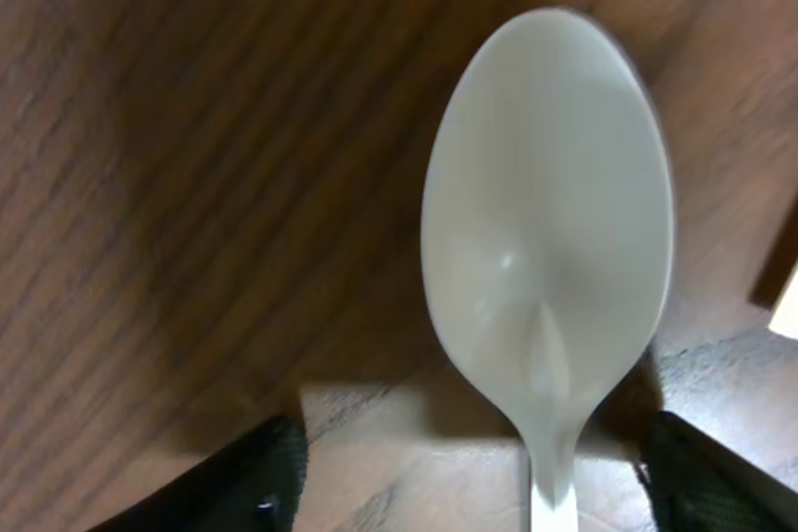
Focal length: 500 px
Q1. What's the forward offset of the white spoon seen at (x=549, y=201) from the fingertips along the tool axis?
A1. 0.6 centimetres.

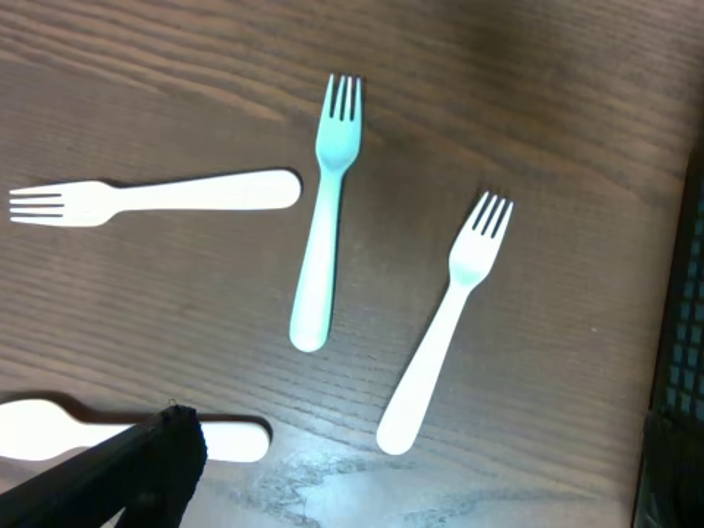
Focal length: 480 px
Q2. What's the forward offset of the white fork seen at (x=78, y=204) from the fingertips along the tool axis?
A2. 19.1 centimetres.

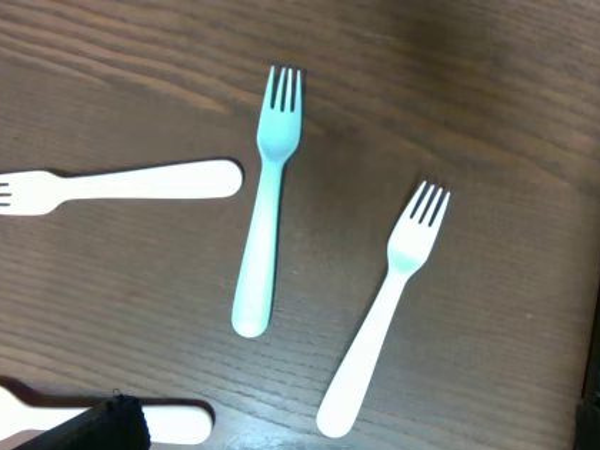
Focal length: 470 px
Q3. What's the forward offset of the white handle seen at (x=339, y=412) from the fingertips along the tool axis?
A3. 13.9 centimetres.

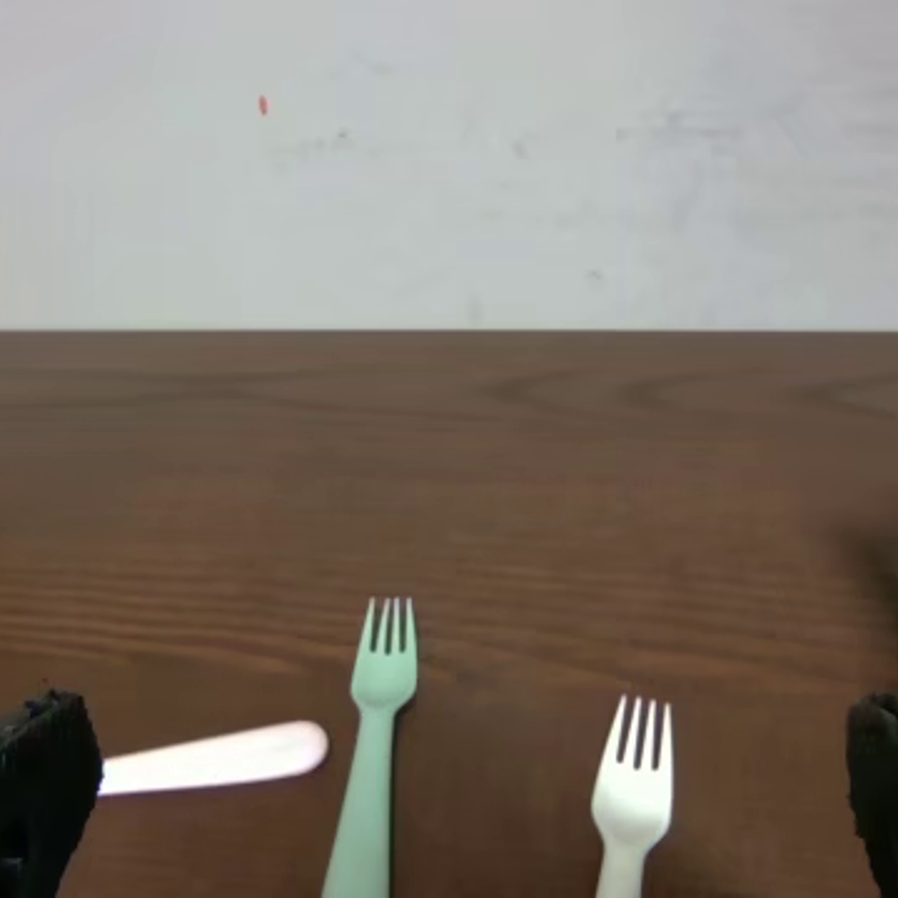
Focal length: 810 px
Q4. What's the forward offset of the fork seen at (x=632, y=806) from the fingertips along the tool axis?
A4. 11.8 centimetres.

